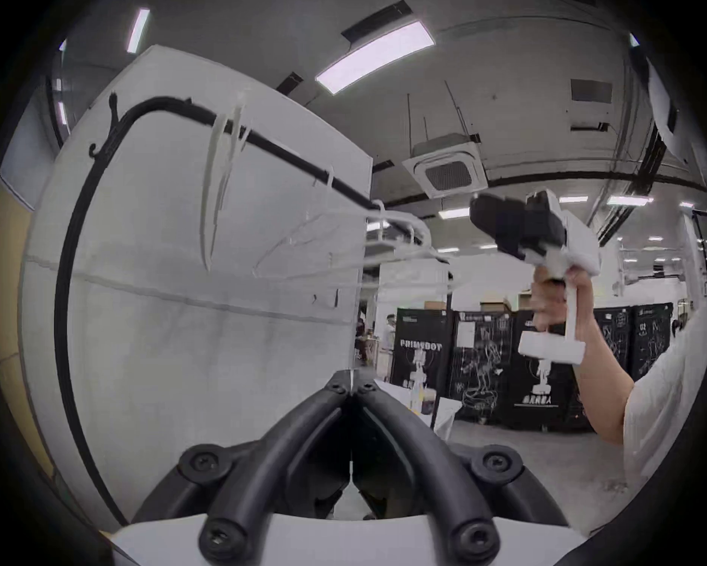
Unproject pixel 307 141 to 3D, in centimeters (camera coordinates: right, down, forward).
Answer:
(-16.3, -50.5, 65.0)

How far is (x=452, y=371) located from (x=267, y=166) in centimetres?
300.2

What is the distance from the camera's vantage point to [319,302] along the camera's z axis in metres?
0.70

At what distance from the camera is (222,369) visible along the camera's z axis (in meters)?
0.47

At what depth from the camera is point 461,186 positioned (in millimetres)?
2850

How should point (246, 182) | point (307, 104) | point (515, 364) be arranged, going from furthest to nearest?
point (307, 104), point (515, 364), point (246, 182)

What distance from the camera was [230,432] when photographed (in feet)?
1.49

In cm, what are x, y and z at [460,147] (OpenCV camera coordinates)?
(132.9, -169.0, 211.4)

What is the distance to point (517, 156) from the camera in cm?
284.8

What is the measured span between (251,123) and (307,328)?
0.68 m

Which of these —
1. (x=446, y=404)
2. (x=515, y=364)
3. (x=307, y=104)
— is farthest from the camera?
(x=307, y=104)

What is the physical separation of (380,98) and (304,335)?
3.90 metres

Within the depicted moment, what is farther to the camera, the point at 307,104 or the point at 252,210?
the point at 307,104

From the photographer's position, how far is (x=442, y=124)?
115.16 inches

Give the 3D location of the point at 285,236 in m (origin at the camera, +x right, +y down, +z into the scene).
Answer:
(-0.202, -0.139, 0.611)

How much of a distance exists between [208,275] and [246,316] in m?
0.15

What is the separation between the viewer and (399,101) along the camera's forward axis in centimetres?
269.4

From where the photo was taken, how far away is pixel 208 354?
453 mm

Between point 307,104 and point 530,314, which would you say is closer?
point 530,314

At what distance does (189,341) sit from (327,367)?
0.46 m

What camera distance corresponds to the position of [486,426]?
2.09 meters

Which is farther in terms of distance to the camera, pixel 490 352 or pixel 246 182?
pixel 490 352

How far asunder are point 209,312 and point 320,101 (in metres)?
4.13
